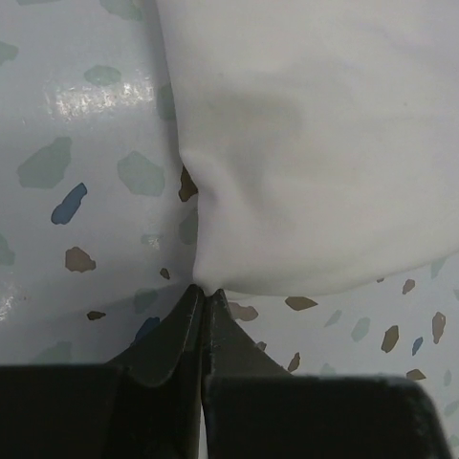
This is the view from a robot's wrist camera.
how far forward must the claw go to be level with the cloth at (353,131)
Answer:
50 millimeters forward.
Where does the cloth sit laterally compared with the fingertips?
Answer:
60 millimeters right, roughly.
